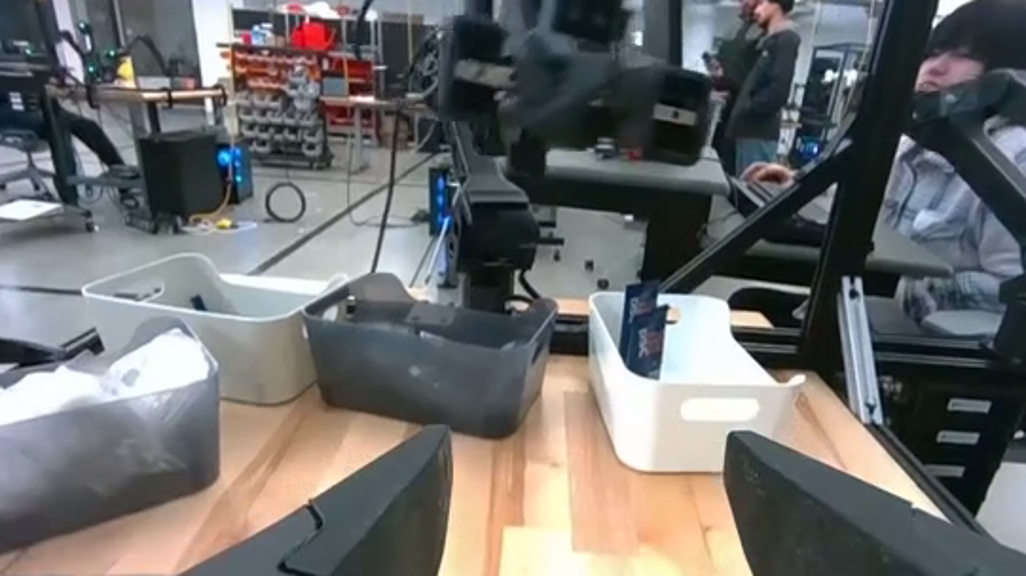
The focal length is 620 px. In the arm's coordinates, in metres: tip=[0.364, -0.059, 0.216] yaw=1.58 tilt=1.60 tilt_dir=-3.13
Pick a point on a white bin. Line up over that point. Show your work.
White bin: at (653, 434)
Spot straight below the gripper: below the picture
Gap right in the picture ~ 0.092 m
Gap up in the picture ~ 0.307 m
Picture right, in the arm's axes = (cos(yaw), sin(yaw)) = (cos(1.58), sin(1.58)) = (-0.009, 1.000)
Picture up, in the arm's axes = (-sin(yaw), cos(yaw)) = (-1.000, -0.009)
Move = gap right * picture right + gap up * picture up = 0.092 * (-0.009, 1.000) + 0.307 * (-1.000, -0.009) = (-0.308, 0.089) m
Target = tip + move = (0.364, -0.059) + (-0.308, 0.089) = (0.056, 0.030) m
Length of the move = sqrt((-0.308)**2 + 0.089**2) = 0.321 m
Already lined up (within 0.02 m)? 0.321 >= 0.02, so no
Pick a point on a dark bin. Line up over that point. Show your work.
Dark bin: at (427, 372)
Spot straight below the gripper: below the picture
Gap right in the picture ~ -0.081 m
Gap up in the picture ~ 0.357 m
Picture right, in the arm's axes = (cos(yaw), sin(yaw)) = (cos(1.58), sin(1.58)) = (-0.009, 1.000)
Picture up, in the arm's axes = (-sin(yaw), cos(yaw)) = (-1.000, -0.009)
Move = gap right * picture right + gap up * picture up = -0.081 * (-0.009, 1.000) + 0.357 * (-1.000, -0.009) = (-0.356, -0.084) m
Target = tip + move = (0.364, -0.059) + (-0.356, -0.084) = (0.008, -0.143) m
Length of the move = sqrt((-0.356)**2 + (-0.084)**2) = 0.366 m
Already lined up (within 0.02 m)? 0.366 >= 0.02, so no
